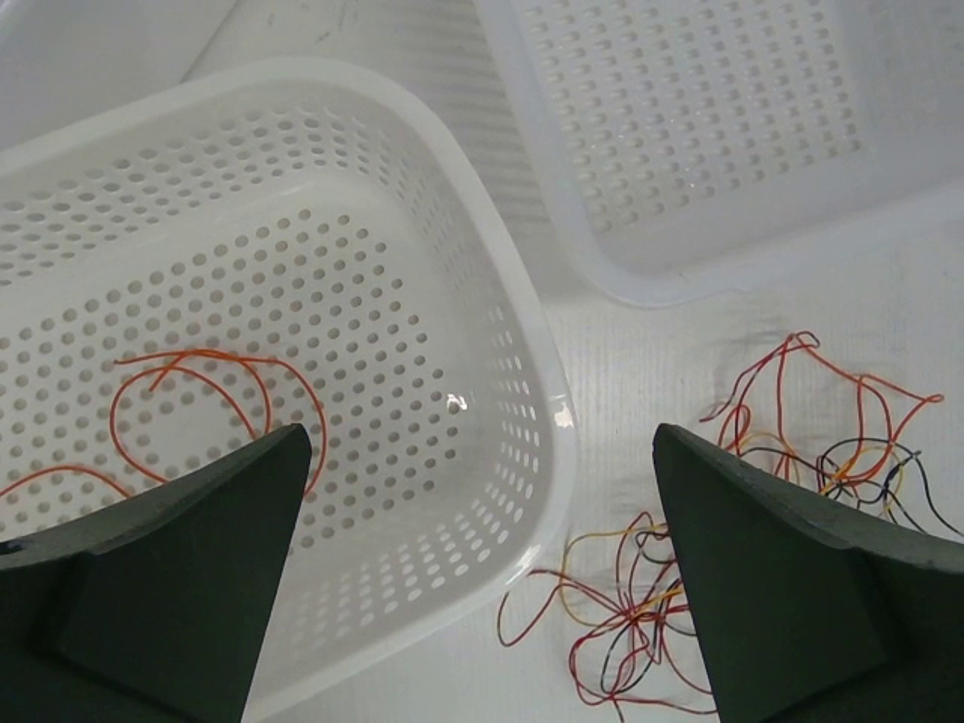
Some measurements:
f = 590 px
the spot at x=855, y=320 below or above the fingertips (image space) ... above
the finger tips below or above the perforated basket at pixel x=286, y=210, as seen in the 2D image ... below
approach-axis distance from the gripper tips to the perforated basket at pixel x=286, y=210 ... 18cm
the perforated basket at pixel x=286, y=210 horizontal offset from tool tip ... left by 10cm
